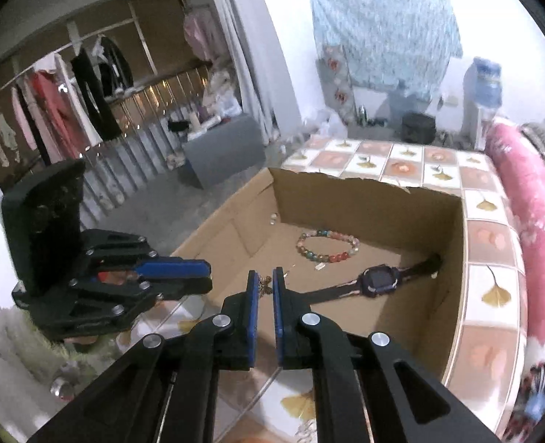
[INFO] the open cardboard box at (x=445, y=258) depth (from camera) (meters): 0.224
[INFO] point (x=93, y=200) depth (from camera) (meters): 1.818
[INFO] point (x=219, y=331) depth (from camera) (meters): 0.072
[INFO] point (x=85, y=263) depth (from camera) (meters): 0.134
